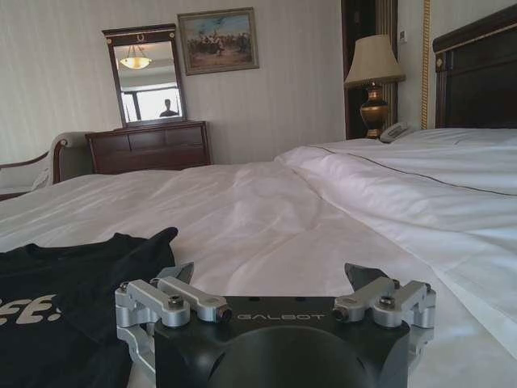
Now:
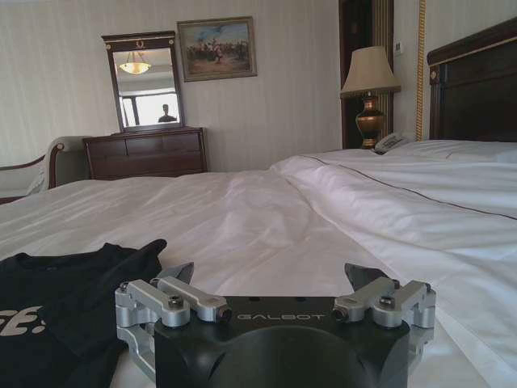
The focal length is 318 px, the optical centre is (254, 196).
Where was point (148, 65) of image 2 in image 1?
[148, 60]
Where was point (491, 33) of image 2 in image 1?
[500, 17]
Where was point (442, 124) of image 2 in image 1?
[448, 112]
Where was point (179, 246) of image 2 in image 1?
[191, 235]
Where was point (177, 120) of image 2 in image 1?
[179, 115]
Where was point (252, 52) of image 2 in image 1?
[254, 44]
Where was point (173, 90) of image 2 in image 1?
[174, 85]
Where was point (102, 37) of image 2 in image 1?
[103, 31]
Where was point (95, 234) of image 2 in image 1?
[104, 225]
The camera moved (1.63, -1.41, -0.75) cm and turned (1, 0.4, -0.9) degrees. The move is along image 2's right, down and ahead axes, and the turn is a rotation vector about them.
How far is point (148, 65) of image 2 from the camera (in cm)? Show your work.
Match in image 1: (148, 60)
Lens distortion: small
Corrected for the turn = (148, 60) rotated by (-1, -0.4, 0.9) degrees = (148, 65)
Disparity in x = 148 - 148 = 0 px, too small to triangulate
Estimated depth ≈ 336.1 cm
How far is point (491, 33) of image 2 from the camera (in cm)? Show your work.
Match in image 1: (500, 17)
Lens distortion: small
Corrected for the turn = (500, 17) rotated by (-1, -0.4, 0.9) degrees = (497, 29)
Disparity in x = 497 - 491 = 6 px, too small to triangulate
Estimated depth ≈ 142.3 cm
